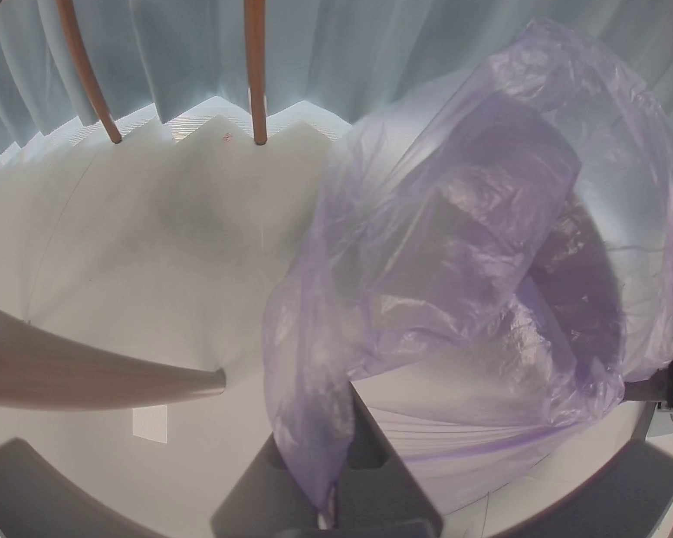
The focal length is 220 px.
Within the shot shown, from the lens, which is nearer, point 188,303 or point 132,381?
point 132,381

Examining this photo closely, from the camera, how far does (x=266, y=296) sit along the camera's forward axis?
0.286 metres

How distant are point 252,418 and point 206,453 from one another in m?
0.073

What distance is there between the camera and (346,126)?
45.6 centimetres

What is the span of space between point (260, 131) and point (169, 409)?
0.458m

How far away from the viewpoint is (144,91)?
312 mm

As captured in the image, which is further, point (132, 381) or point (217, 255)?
point (217, 255)

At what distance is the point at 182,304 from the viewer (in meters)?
0.254

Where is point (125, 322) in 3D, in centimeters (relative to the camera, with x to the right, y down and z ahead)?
(-28.3, 7.5, 22.4)

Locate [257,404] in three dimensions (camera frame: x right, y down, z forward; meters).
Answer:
(-0.091, 0.160, 0.231)

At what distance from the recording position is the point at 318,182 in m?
0.376

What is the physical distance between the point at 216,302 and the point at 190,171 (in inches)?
9.89

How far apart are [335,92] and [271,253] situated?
0.363 meters

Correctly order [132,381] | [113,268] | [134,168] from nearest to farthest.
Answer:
[132,381] < [113,268] < [134,168]

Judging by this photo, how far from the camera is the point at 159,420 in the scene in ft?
0.619

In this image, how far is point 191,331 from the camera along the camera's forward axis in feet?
0.805

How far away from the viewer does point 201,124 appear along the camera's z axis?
1.261 feet

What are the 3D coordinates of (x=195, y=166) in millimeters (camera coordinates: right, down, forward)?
(-253, -186, 339)

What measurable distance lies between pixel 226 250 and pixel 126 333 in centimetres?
18.4

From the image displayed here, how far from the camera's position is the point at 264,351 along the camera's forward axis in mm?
264

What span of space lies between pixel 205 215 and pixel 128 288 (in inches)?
6.29

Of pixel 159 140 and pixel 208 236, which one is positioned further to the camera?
pixel 159 140

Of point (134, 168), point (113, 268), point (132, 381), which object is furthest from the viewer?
point (134, 168)
